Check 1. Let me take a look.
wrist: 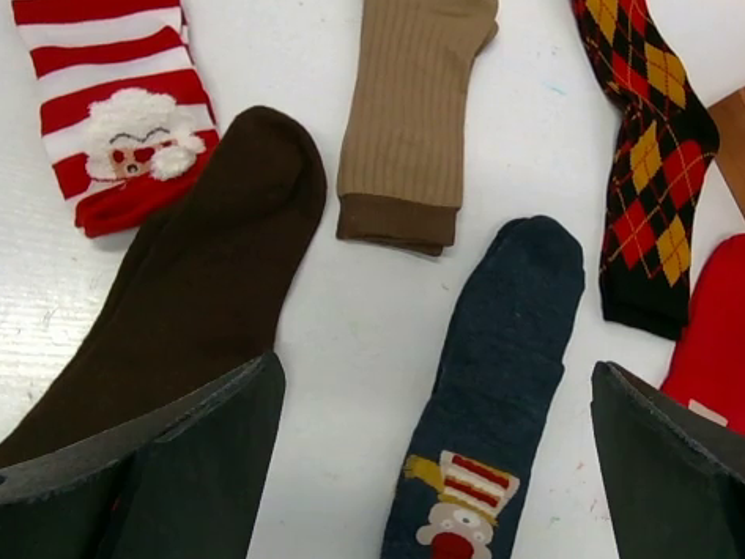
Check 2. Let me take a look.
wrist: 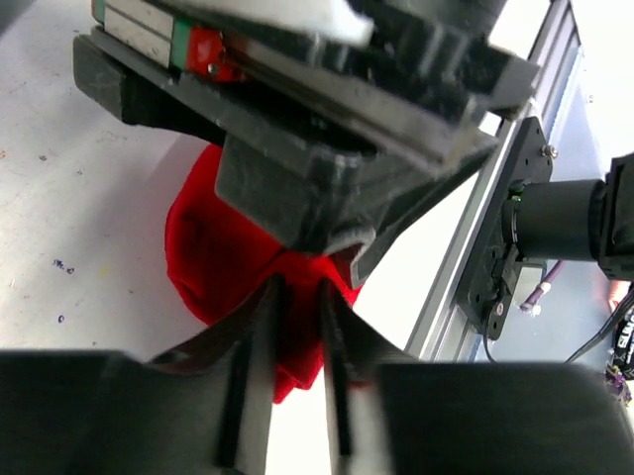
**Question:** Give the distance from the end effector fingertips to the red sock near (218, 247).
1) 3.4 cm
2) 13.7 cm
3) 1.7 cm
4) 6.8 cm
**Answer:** 1

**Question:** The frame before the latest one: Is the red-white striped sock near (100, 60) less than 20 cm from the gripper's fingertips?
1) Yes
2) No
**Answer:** 2

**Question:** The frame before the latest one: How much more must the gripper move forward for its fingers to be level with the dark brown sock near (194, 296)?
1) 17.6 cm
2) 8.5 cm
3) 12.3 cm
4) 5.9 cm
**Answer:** 3

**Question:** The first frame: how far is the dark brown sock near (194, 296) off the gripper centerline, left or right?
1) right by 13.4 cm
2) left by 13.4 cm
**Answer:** 2

